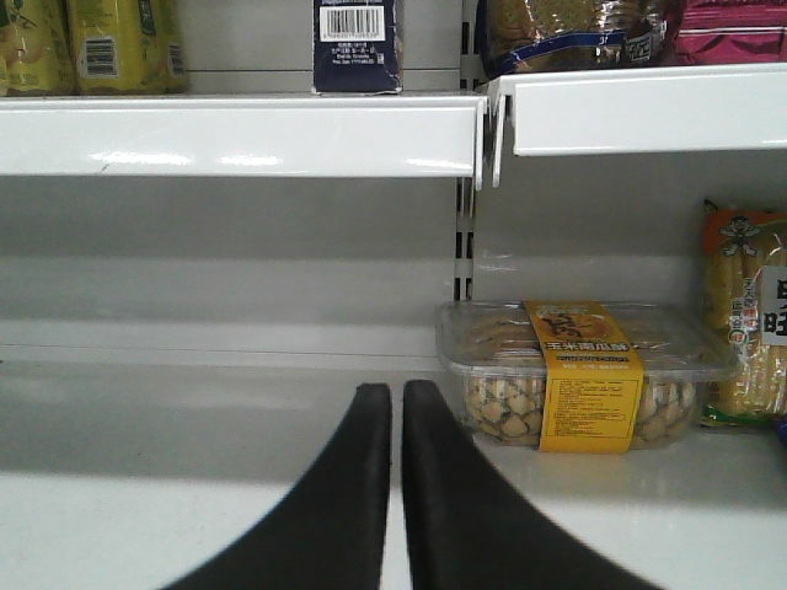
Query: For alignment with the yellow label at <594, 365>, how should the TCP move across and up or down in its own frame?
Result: Right: 15.8cm, down: 16.7cm.
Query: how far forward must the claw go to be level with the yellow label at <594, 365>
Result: 31.4cm.
